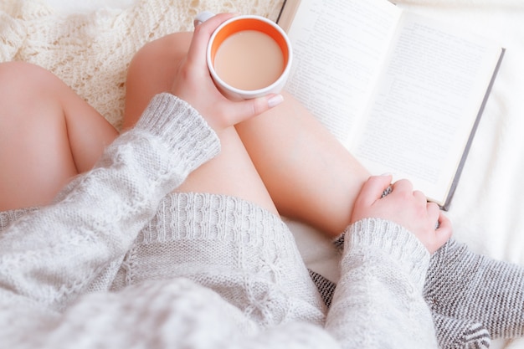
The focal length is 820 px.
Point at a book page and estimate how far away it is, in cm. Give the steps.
Location: (426, 105)
Opposite edges: (399, 177), (453, 30)
Span in the image = √((453 − 399)² + (177 − 30)²) = 157 px
True span ≈ 18.1 cm
Depth = focal length × true span ÷ span in the image = 820 × 18.1 ÷ 157 = 94.5 cm
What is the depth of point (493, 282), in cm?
84.1
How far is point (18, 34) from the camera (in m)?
0.968
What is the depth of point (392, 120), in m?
0.944
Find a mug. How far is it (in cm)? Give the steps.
Location: (248, 56)
Opposite edges: (196, 17), (284, 84)
Span in the image = √((284 − 196)² + (84 − 17)²) = 111 px
True span ≈ 10.3 cm
Depth = focal length × true span ÷ span in the image = 820 × 10.3 ÷ 111 = 76.1 cm
